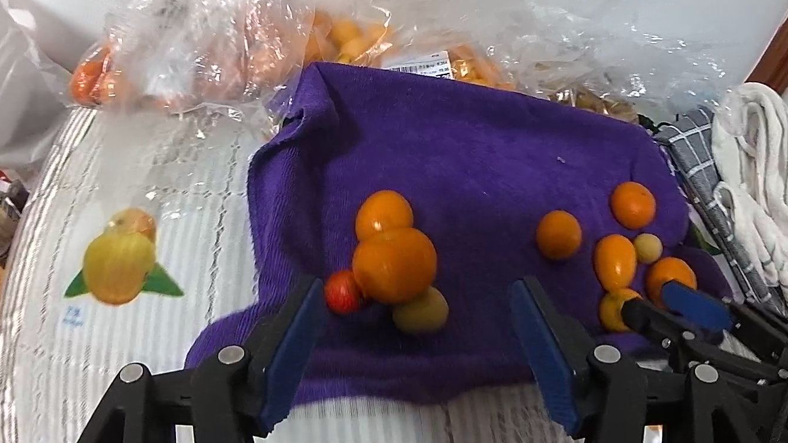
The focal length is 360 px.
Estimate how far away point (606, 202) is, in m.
0.283
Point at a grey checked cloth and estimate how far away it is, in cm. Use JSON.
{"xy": [686, 140], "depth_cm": 33.3}
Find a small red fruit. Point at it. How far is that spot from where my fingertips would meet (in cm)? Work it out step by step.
Where the fingertips would meet: pixel (418, 284), depth ~ 13.1 cm
Small red fruit: pixel (343, 297), depth ~ 17.1 cm
Forward = object depth - fingertip depth = 17.1 - 13.1 = 4.0 cm
Right of the fingertips ~ -3.7 cm
Down from the fingertips ~ 1.9 cm
Total distance = sqrt(forward**2 + right**2 + down**2) = sqrt(4.0**2 + (-3.7)**2 + 1.9**2) = 5.8 cm
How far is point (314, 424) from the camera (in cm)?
14.5
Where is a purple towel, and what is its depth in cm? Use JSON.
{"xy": [482, 161], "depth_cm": 27.5}
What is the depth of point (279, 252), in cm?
15.9
